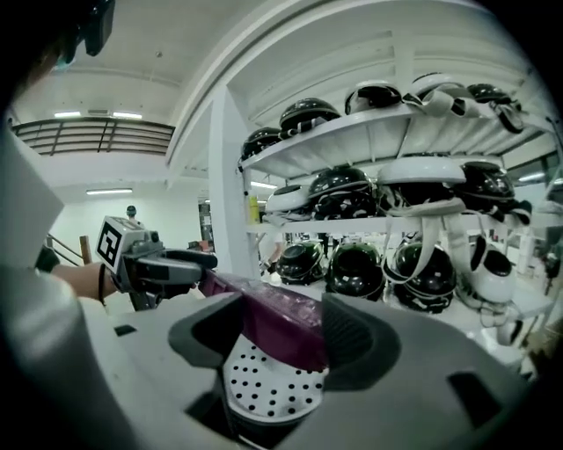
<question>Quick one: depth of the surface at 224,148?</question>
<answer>30.5 inches</answer>
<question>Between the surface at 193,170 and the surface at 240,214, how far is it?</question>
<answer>110.8 inches</answer>
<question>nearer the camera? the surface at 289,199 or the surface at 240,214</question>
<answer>The surface at 289,199</answer>
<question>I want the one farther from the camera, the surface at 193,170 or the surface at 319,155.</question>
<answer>The surface at 193,170</answer>
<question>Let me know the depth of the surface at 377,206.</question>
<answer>19.0 inches</answer>
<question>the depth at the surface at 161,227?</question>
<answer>118.1 inches</answer>
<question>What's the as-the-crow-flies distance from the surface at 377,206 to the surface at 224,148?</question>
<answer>37.1 inches</answer>
